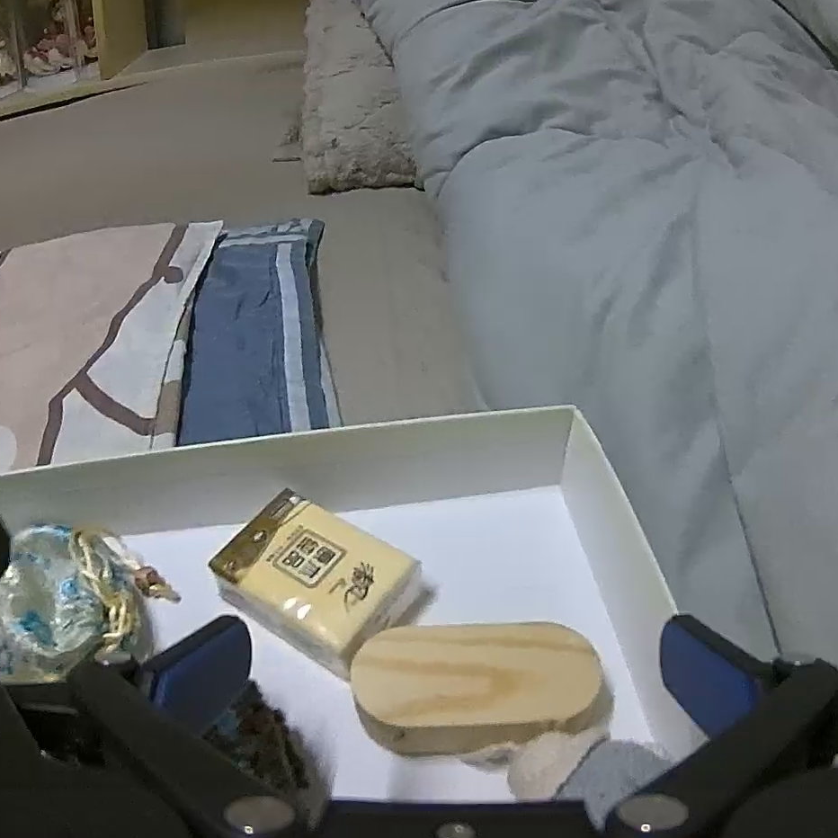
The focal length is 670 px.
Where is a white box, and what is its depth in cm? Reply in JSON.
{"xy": [514, 512], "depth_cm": 31.3}
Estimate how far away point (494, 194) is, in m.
0.411
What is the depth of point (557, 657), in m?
0.233
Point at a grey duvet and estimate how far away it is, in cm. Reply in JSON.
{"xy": [704, 159], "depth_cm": 36.7}
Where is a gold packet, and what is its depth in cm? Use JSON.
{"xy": [319, 581], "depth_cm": 25.1}
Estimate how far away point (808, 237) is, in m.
0.266
